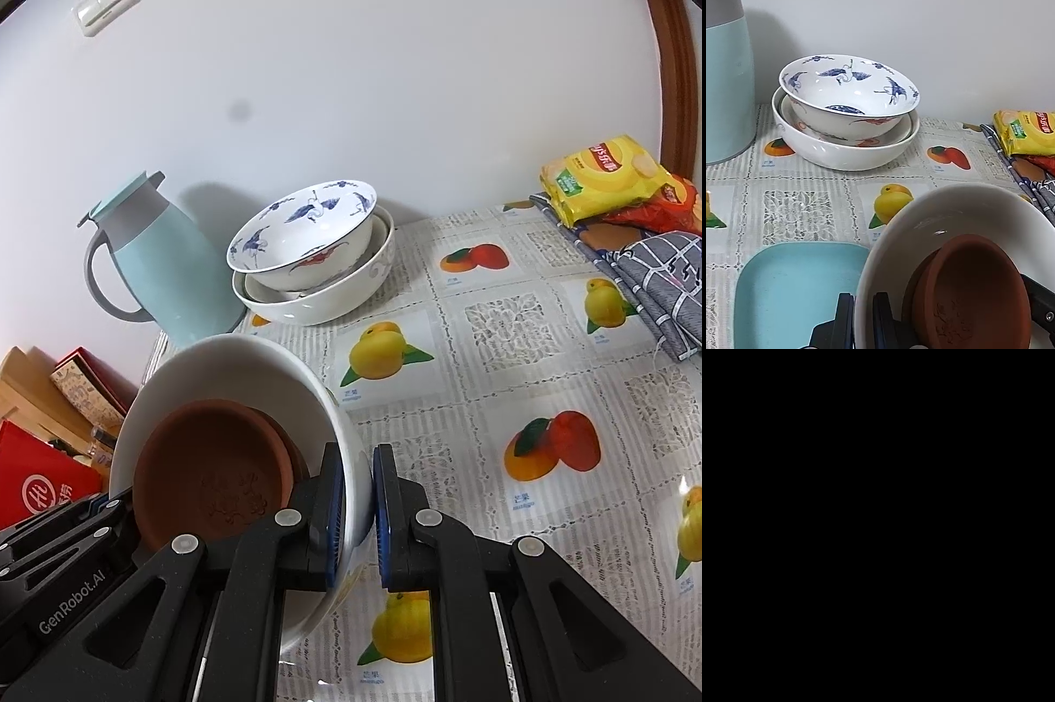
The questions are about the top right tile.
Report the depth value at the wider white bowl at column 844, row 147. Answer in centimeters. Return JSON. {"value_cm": 27.7}
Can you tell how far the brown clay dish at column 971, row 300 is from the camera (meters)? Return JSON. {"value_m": 0.121}
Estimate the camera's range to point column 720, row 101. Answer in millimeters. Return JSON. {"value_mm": 261}
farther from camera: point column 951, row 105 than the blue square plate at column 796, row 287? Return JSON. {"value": true}
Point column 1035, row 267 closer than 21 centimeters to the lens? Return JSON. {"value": true}
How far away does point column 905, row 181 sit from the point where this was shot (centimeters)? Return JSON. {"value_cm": 36.0}
